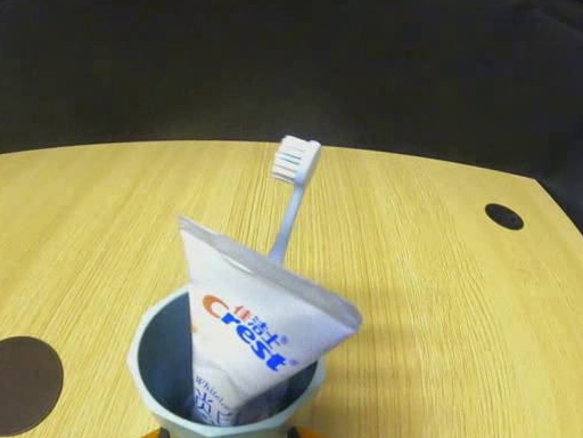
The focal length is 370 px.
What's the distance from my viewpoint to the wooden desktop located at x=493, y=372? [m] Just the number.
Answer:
0.198
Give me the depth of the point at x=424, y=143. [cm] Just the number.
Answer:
48.8
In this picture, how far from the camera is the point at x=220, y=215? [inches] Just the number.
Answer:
13.4
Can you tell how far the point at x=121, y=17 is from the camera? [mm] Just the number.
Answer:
347
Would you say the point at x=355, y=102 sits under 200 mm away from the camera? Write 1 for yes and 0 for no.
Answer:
0
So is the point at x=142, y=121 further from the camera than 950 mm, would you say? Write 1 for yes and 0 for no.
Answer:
0
